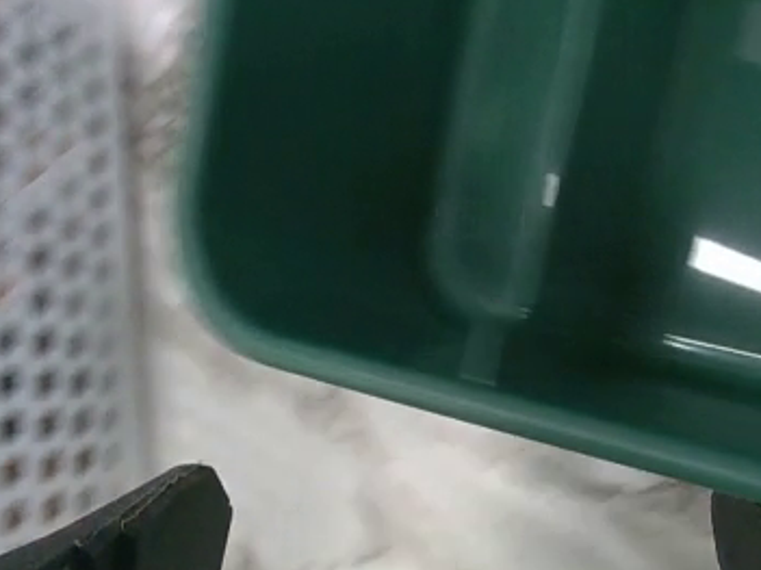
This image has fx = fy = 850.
Someone facing the camera is told to glance toward the green divided tray at pixel (579, 144). With 12 o'clock straight ahead, should they glance nearer 9 o'clock or 3 o'clock? 9 o'clock
If the green divided tray at pixel (579, 144) gets towed away from the middle of the image, which side goes last, left or right? left
